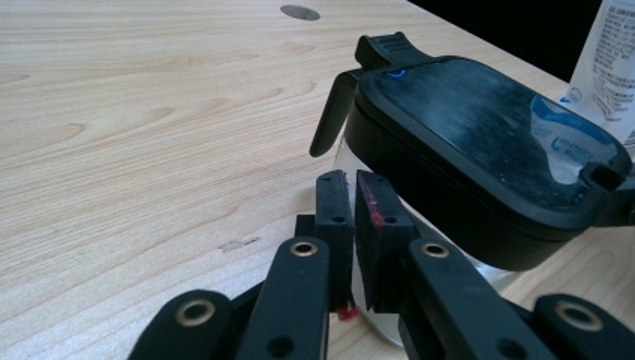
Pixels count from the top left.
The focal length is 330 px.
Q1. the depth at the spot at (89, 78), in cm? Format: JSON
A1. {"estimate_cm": 21.6}

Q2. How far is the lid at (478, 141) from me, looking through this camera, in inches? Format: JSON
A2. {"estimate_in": 3.5}

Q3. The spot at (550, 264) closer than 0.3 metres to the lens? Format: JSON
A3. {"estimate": true}

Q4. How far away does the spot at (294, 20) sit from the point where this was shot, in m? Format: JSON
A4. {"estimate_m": 0.371}

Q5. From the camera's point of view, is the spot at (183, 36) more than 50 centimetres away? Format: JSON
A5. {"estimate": false}

